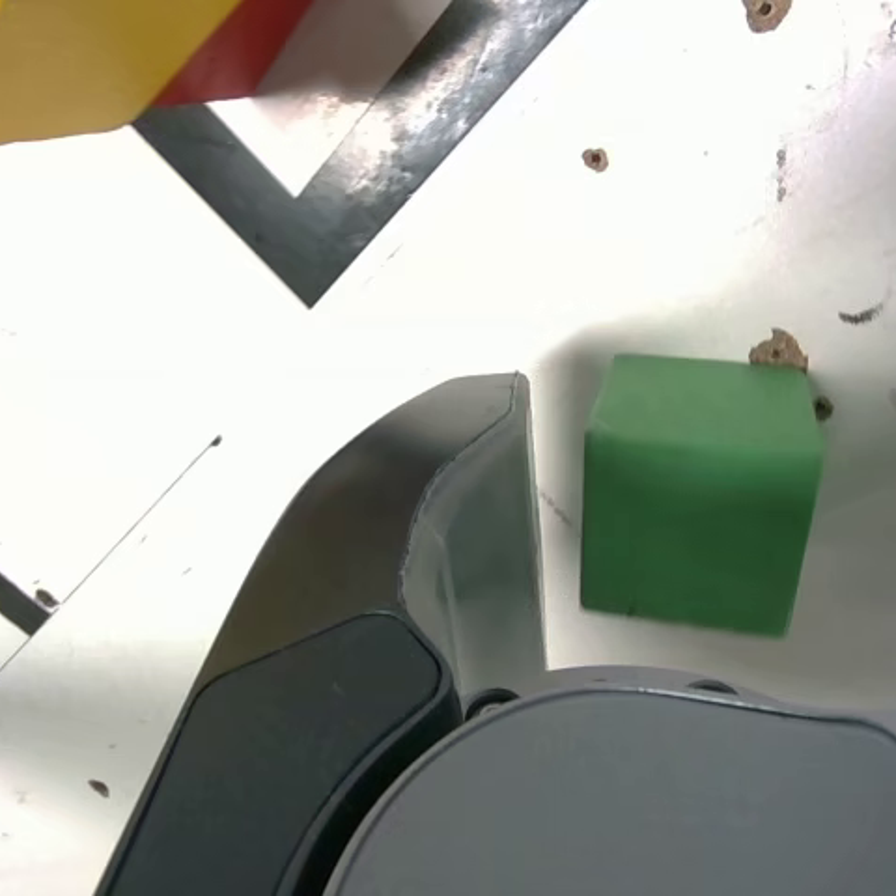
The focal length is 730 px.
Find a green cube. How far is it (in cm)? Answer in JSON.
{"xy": [700, 514], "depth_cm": 12.8}
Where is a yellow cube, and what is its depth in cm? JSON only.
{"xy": [77, 56], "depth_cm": 9.3}
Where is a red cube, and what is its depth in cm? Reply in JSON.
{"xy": [236, 53], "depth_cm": 13.0}
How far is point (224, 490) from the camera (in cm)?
20.8
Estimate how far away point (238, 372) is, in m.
0.188
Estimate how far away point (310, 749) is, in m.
0.062
